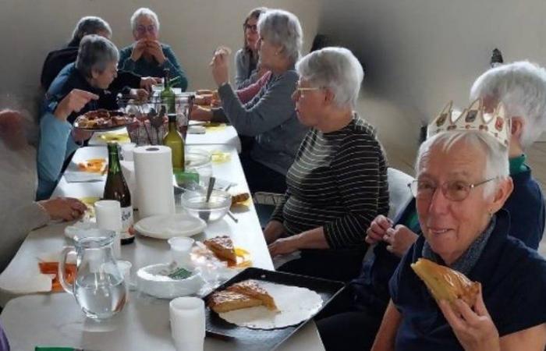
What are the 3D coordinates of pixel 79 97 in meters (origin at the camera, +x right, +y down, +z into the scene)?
(-0.78, -0.32, 2.65)

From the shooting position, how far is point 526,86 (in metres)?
1.75

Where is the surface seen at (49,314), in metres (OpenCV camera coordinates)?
(-0.48, 0.30, 1.42)

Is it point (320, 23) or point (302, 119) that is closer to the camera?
point (302, 119)

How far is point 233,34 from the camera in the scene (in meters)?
5.80

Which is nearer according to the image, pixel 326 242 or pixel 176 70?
pixel 326 242

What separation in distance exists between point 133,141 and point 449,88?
11.9ft

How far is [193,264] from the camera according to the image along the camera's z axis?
164 centimetres

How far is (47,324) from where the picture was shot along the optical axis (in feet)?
4.50

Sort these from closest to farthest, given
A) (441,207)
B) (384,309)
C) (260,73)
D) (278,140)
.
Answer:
1. (441,207)
2. (384,309)
3. (278,140)
4. (260,73)

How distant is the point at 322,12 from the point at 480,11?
1.36 metres

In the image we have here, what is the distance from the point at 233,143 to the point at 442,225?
1831mm

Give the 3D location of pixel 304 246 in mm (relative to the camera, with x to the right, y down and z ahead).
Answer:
(110, 247, 2293)

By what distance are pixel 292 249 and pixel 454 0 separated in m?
3.97

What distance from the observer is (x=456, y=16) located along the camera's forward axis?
5.62 meters

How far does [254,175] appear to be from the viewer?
3.40 metres

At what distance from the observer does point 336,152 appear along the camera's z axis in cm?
225

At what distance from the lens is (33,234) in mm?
1869

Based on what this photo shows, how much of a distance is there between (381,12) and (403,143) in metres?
1.13

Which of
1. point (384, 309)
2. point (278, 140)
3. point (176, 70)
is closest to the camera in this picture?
point (384, 309)

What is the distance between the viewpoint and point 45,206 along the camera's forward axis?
1955 millimetres

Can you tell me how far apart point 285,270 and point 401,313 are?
75cm

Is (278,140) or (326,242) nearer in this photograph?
(326,242)
